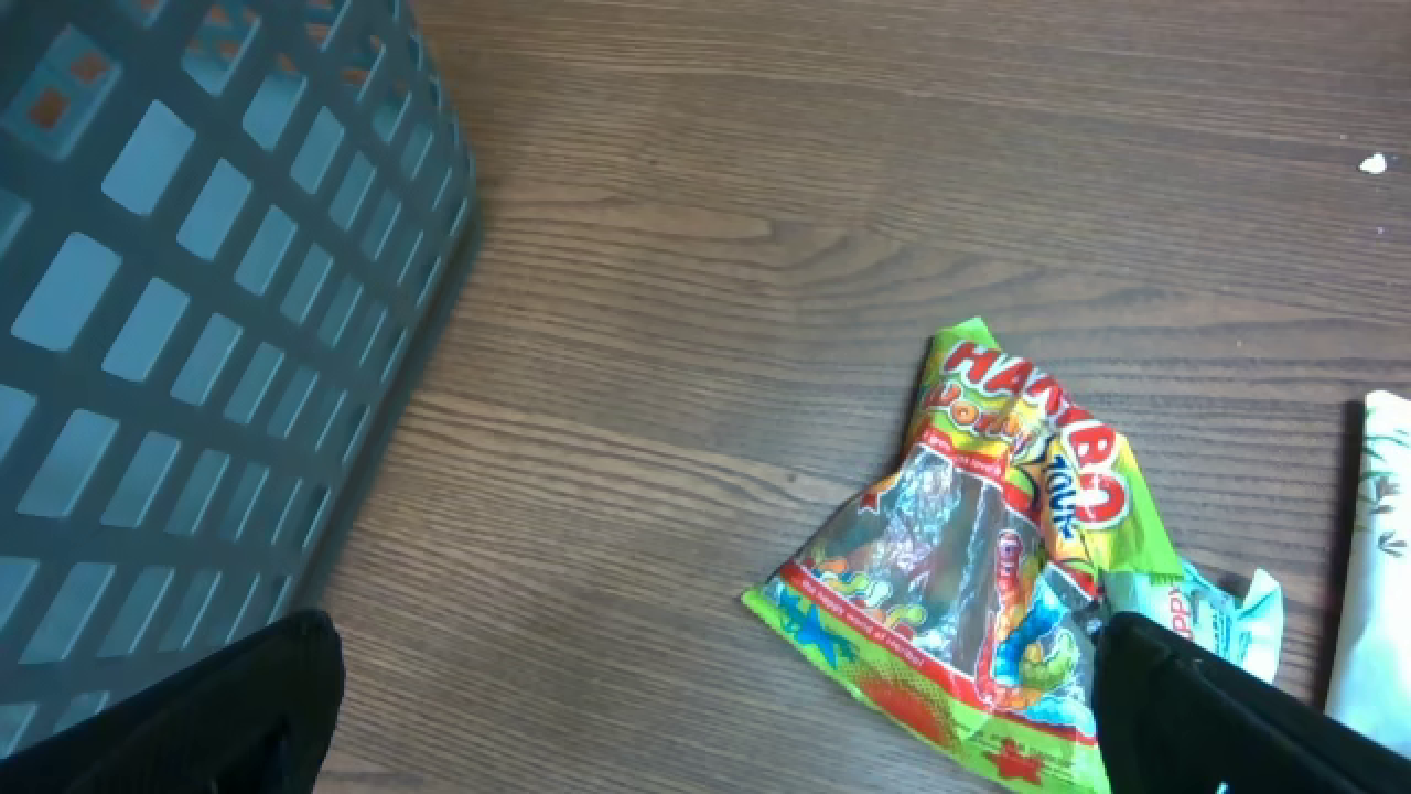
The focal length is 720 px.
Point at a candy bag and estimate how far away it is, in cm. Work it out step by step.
Location: (933, 598)
Edge pixels: (902, 723), (1114, 435)
Apparent size = sqrt((1114 - 902)^2 + (723 - 435)^2) = 358 px
Physical size: about 13.4 cm
Depth = focal length * physical size / apparent size = 720 * 13.4 / 358 = 26.9 cm
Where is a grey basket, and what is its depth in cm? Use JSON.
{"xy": [243, 228], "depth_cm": 20.4}
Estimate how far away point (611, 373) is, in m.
0.345
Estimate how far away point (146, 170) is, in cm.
17.1
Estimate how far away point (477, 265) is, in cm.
37.1
